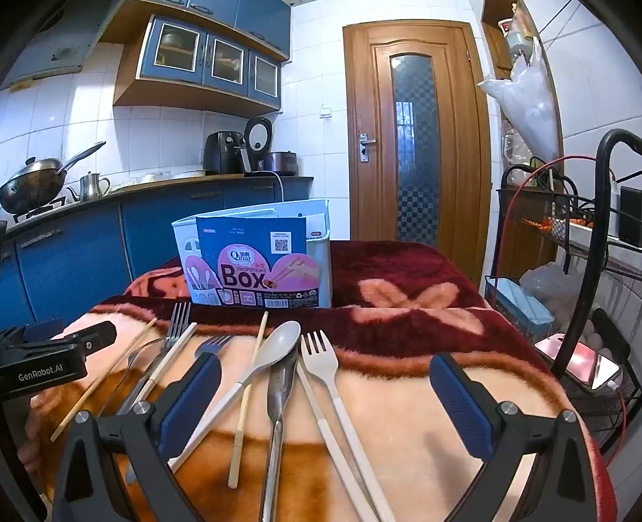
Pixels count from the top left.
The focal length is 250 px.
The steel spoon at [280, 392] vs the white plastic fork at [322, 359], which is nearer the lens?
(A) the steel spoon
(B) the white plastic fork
(A) the steel spoon
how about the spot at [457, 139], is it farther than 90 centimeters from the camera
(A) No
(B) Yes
(B) Yes
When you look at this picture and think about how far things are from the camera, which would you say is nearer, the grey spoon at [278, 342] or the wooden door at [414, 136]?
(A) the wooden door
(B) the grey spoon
(B) the grey spoon
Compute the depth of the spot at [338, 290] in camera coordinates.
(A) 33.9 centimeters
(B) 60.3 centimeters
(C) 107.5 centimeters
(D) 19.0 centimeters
(A) 33.9 centimeters
